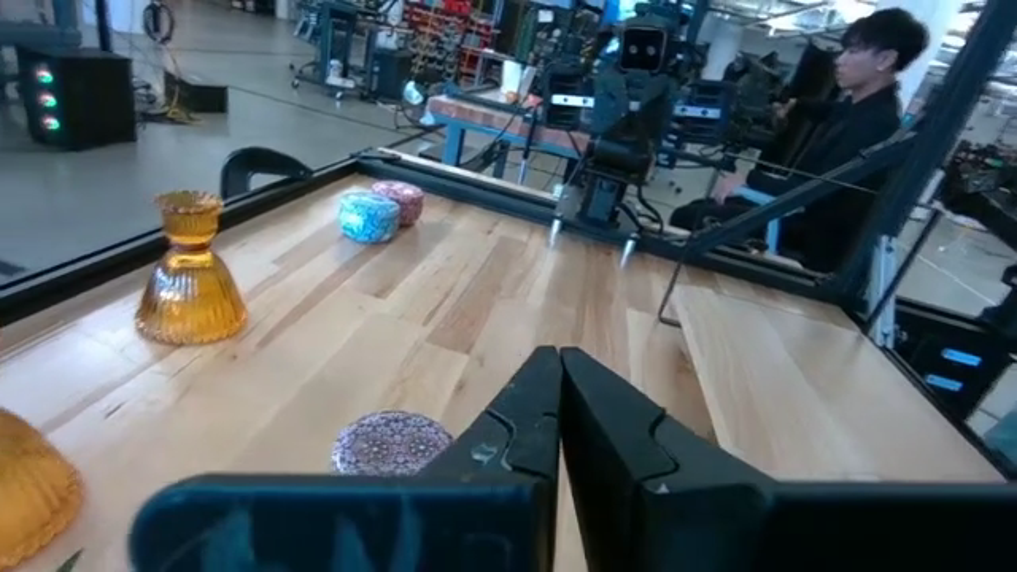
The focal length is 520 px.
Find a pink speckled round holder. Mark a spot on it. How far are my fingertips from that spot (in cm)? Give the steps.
Where the fingertips would meet: at (560, 381), depth ~ 11.0 cm
Pink speckled round holder: at (401, 191), depth ~ 61.0 cm
Ahead = object depth - fingertip depth = 61.0 - 11.0 = 50.0 cm
Right of the fingertips ~ -14.2 cm
Down from the fingertips ~ -13.7 cm
Distance = sqrt(ahead**2 + right**2 + down**2) = sqrt(50.0**2 + (-14.2)**2 + (-13.7)**2) = 53.8 cm
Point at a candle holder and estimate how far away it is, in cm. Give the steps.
Location: (193, 312)
Opposite edges: (191, 191), (191, 343)
Apparent span = 343 - 191 = 152 px
Physical span ~ 10.3 cm
Distance = focal length * physical span / apparent span = 520 * 10.3 / 152 = 35.2 cm
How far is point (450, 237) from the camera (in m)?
0.627
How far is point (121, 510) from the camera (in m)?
0.236
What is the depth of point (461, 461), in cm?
6.2
